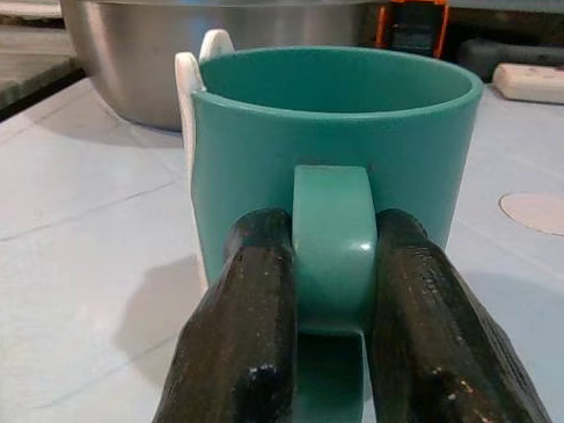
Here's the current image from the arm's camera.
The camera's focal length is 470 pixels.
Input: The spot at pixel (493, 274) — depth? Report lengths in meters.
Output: About 0.213 meters.
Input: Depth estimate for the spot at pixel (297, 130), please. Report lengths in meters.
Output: About 0.095 meters.
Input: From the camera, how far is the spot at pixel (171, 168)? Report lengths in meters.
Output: About 0.293 meters.
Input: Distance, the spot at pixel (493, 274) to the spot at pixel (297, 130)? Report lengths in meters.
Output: About 0.156 meters.
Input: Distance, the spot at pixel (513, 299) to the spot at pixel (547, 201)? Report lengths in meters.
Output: About 0.105 meters.
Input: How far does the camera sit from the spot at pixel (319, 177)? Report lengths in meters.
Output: About 0.094 meters.
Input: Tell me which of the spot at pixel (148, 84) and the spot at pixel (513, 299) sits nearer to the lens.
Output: The spot at pixel (513, 299).
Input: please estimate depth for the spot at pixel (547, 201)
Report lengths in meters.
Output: About 0.275 meters.
